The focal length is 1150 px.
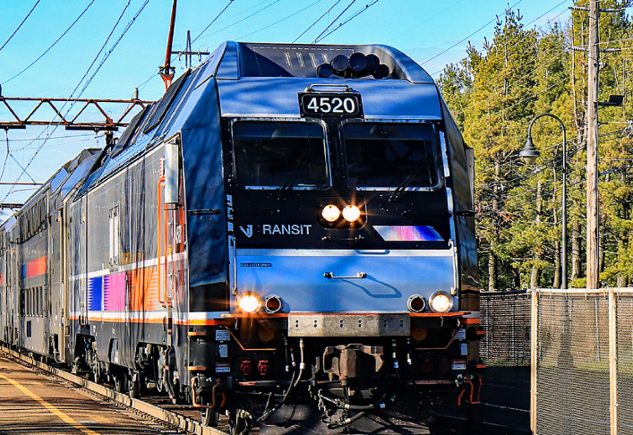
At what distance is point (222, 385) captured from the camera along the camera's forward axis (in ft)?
38.5

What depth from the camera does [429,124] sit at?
41.4 feet

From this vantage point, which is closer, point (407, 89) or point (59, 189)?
point (407, 89)

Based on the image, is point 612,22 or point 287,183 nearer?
point 287,183

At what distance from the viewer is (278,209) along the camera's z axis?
39.3ft

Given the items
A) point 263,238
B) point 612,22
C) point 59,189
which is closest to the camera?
point 263,238

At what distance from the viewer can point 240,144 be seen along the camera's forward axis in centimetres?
1215

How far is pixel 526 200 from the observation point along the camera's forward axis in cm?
6558

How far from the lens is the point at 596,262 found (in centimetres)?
2796

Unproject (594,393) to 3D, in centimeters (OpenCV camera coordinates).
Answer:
(327, 207, 1343)

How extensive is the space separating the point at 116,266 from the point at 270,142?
511 centimetres

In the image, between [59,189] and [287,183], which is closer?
[287,183]

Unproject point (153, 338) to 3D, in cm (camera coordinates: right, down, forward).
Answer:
(-200, 149, 1409)

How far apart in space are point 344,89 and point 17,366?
2366cm

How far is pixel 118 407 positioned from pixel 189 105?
8.02m

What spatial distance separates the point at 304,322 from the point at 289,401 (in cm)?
94

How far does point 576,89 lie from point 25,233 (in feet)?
128

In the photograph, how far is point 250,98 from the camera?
1240cm

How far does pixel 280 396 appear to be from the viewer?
12022 mm

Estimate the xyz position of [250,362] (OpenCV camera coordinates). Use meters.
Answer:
(-0.68, 1.49, 11.80)

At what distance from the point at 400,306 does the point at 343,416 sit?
1.30 meters

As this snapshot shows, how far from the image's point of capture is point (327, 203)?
39.8 feet

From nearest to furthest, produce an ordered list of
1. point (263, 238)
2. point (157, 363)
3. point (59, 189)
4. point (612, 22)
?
point (263, 238)
point (157, 363)
point (59, 189)
point (612, 22)
